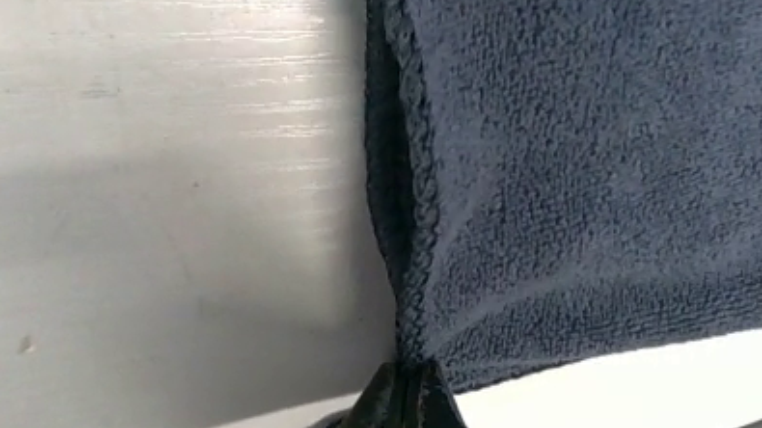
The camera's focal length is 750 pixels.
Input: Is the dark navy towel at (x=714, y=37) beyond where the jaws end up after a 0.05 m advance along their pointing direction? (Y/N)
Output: N.
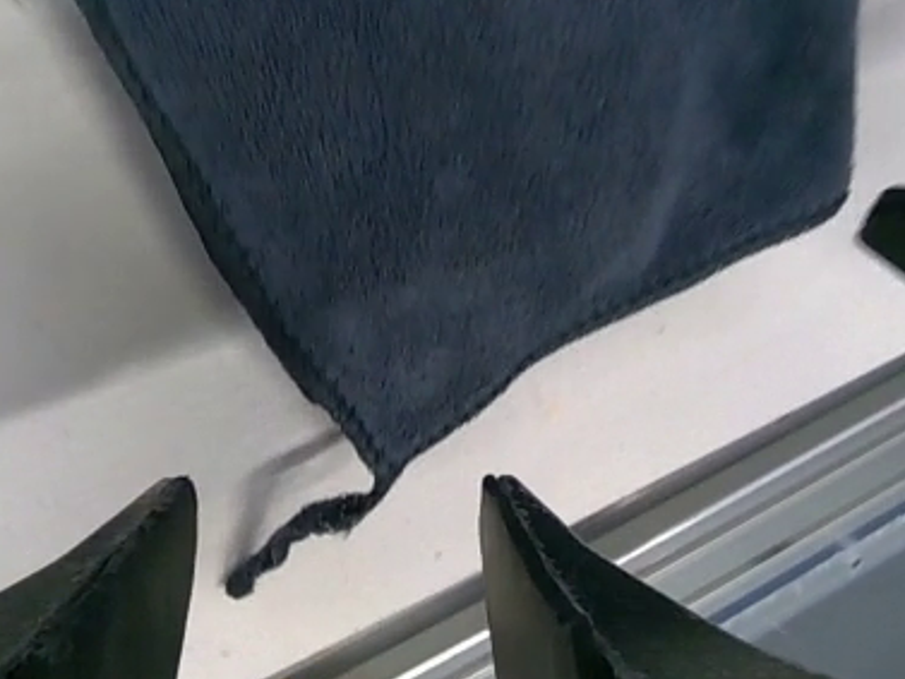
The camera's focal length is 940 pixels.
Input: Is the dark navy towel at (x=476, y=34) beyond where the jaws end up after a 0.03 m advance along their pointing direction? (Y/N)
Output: Y.
